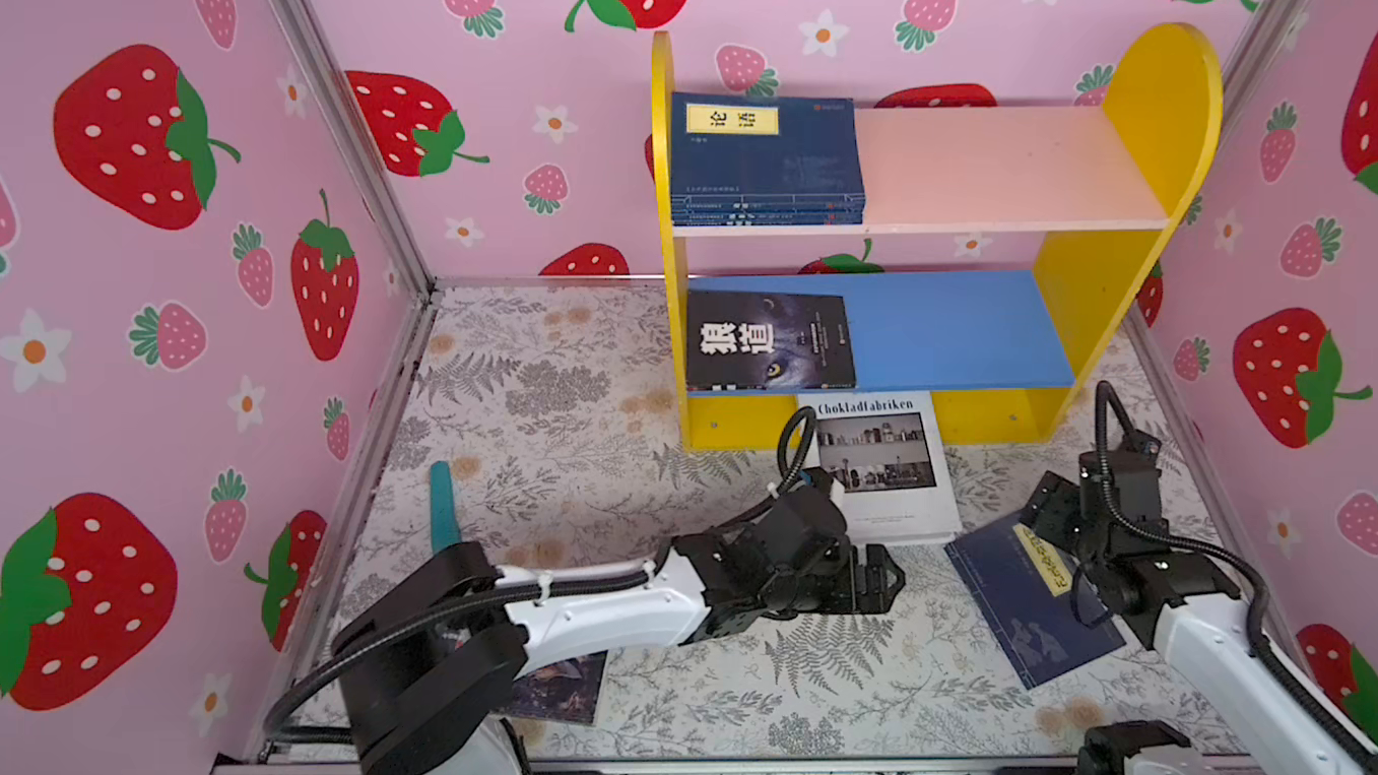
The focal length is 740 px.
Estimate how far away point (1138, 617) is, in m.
0.60
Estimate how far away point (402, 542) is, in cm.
95.2
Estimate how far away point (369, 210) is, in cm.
112.5
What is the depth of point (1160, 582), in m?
0.59
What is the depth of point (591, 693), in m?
0.82
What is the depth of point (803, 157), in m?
0.73
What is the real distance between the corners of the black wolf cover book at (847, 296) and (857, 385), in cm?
13.8
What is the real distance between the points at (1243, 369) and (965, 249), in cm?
43.3
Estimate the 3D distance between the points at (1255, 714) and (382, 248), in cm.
121.7
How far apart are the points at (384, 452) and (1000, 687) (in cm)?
85.9
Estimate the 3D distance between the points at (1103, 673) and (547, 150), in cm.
98.2
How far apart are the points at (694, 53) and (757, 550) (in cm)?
66.2
